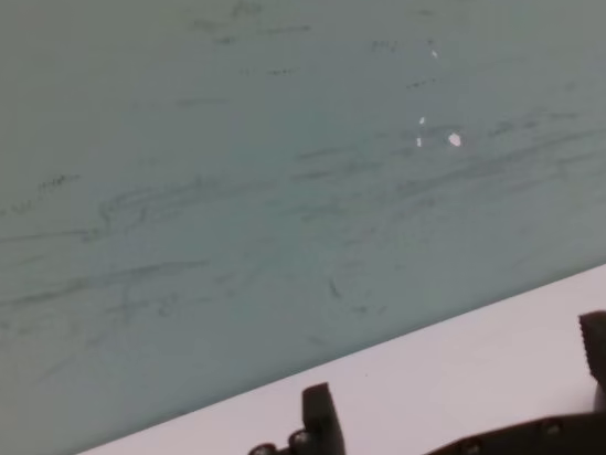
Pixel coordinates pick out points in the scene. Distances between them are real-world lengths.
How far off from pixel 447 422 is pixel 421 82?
8.41 inches

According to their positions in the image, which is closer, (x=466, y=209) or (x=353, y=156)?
(x=353, y=156)

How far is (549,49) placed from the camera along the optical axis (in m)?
0.46

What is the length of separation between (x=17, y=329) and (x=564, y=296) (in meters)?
0.36

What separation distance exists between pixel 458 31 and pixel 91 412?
0.33 metres

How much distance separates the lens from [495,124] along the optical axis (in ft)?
1.50

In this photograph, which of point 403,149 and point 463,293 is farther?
point 463,293

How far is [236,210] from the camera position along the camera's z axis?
0.41 metres

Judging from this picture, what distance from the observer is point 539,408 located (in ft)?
1.15

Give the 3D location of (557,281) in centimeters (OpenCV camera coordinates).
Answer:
(18.9, 4.0, 49.3)

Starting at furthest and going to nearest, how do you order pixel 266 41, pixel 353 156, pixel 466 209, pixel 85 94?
1. pixel 466 209
2. pixel 353 156
3. pixel 266 41
4. pixel 85 94

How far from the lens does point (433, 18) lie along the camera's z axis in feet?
1.40

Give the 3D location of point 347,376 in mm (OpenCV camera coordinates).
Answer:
(28, 96, 425)

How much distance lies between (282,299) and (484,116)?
184 mm

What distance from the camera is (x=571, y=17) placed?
45.9cm

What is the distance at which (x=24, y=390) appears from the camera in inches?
15.51

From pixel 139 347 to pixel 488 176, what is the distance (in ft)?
0.85

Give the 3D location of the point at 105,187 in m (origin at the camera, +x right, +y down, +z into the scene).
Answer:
(-0.114, -0.023, 0.385)

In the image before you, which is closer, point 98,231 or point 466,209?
point 98,231

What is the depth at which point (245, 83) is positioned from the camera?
39.8 cm

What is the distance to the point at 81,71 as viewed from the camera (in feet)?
1.21

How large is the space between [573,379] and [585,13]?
0.828 feet

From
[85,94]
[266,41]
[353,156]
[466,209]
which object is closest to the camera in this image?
[85,94]
